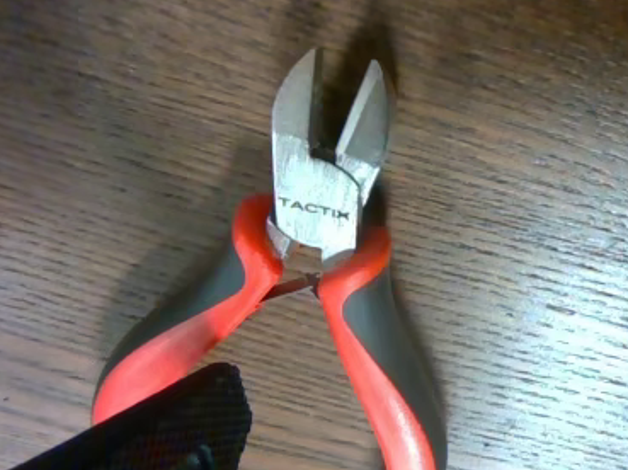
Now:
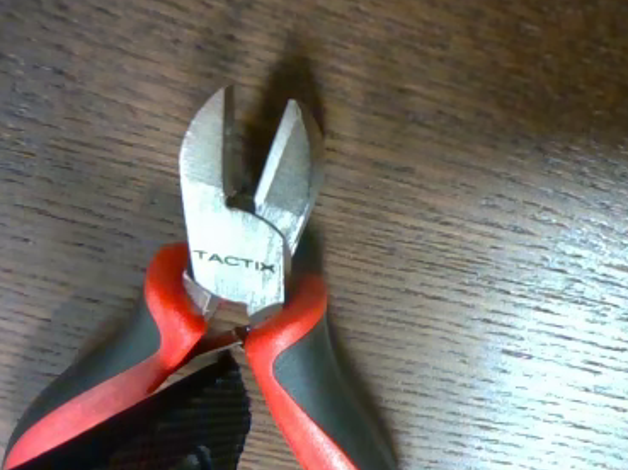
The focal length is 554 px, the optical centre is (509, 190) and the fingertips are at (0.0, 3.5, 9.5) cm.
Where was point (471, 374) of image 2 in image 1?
[517, 328]
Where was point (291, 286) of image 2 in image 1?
[361, 235]
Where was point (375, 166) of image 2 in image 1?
[440, 126]
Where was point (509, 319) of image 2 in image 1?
[555, 275]
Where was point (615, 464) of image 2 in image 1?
out of view
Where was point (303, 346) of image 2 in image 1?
[369, 292]
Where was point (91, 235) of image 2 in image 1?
[180, 187]
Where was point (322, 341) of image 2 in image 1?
[384, 290]
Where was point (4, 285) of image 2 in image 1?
[101, 232]
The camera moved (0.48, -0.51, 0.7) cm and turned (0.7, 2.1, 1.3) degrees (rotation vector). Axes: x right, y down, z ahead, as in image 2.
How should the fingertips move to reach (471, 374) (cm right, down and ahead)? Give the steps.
Same point in image 1: (517, 328)
Lens distortion: small
Without the rotation = (517, 328) rotated by (-0.7, -2.1, -1.3) degrees = (500, 335)
Shift in y = 335 - 374 = -39 px
Pixels from centre = 335 - 190 = 145 px
Depth = (focal length * move down - pixels from centre * move ahead) / shift = (554 * (-0.51) - 145 * 0.7) / (-39) = (-282.54 - 101.5) / (-39) = -384.04 / (-39) = 9.8 cm
Right of the camera = (x - centre x) * depth / focal length = (471 - 509) * 9.8 / 554 = -0.7 cm
Down from the camera = (y - centre y) * depth / focal length = (374 - 190) * 9.8 / 554 = 3.3 cm
From the fingertips = (right, down, depth) - fingertips = (-0.7, 3.3, 9.8) - (0.0, 3.5, 9.5) = (-0.7, -0.2, 0.3) cm
Between the fingers? yes
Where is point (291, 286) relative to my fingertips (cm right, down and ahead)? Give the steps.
Same point in image 1: (361, 235)
Lens distortion: small
Without the rotation = (361, 235) rotated by (-0.7, -2.1, -1.3) degrees = (340, 246)
Shift in x = 340 - 291 = 49 px
Pixels from centre = 340 - 509 = -169 px
Depth = (focal length * move right - pixels from centre * move ahead) / shift = (554 * 0.48 - (-169) * 0.7) / 49 = (265.92 - (-118.3)) / 49 = 384.22 / 49 = 7.8 cm
Right of the camera = (x - centre x) * depth / focal length = (291 - 509) * 7.8 / 554 = -3.1 cm
Down from the camera = (y - centre y) * depth / focal length = (286 - 190) * 7.8 / 554 = 1.4 cm
From the fingertips = (right, down, depth) - fingertips = (-3.1, 1.4, 7.8) - (0.0, 3.5, 9.5) = (-3.1, -2.1, -1.7) cm
Between the fingers? no
